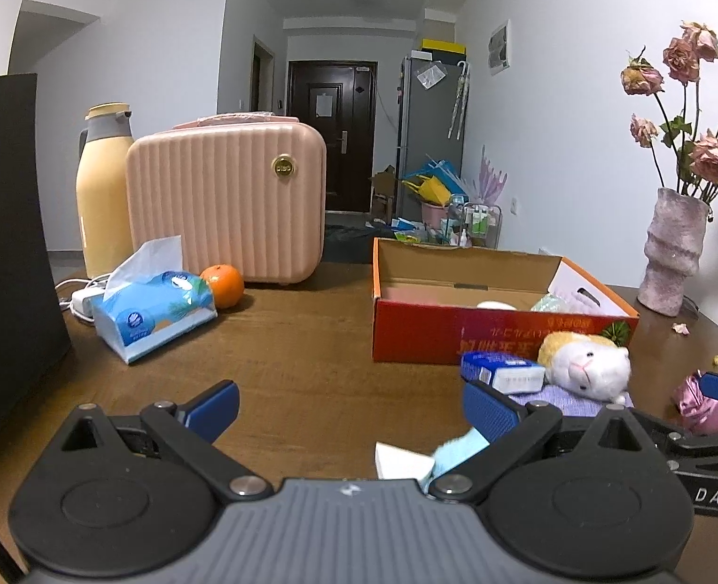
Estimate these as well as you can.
What is the distance between the camera and the tissue pack seen at <154, 307>? Round it. The depth is 0.33 metres.
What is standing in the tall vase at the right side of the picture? Pink flowers
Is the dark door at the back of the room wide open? No, it's closed.
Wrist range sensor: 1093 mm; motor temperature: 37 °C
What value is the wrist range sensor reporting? The wrist range sensor is reporting 1093 mm.
which is nearer, the point seen at <401, 460> or the pink case seen at <227, 199> The point seen at <401, 460> is in front.
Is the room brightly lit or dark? Brightly lit
